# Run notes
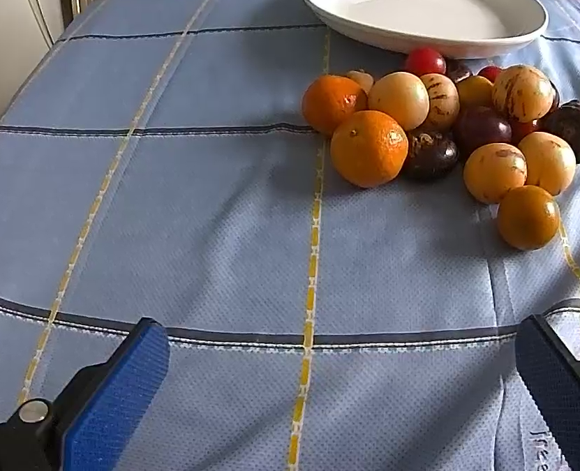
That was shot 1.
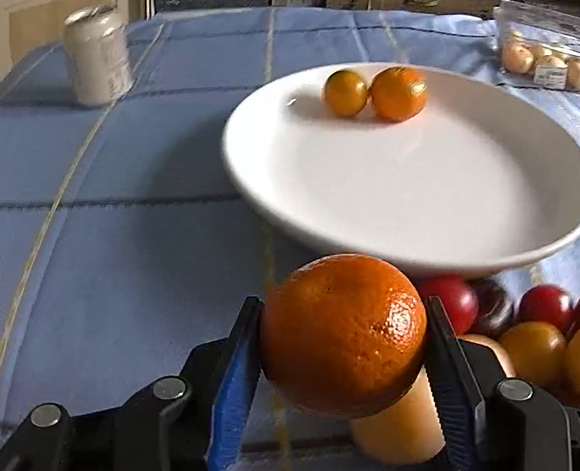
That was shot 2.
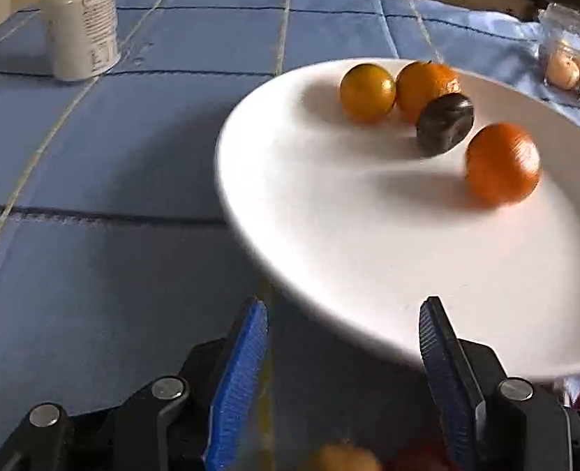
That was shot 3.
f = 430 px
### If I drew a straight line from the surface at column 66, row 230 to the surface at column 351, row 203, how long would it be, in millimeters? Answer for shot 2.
Roughly 192 millimetres.

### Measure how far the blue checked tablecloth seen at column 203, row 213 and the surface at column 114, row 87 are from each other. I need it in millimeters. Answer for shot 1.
Roughly 193 millimetres.

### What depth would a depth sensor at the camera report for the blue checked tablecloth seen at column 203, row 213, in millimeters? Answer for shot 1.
Roughly 273 millimetres.

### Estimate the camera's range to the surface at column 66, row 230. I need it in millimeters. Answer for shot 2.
Roughly 264 millimetres.

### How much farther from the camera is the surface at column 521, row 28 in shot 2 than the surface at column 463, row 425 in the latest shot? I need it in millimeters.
347 millimetres.

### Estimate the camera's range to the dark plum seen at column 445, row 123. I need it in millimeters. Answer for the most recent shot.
Roughly 238 millimetres.

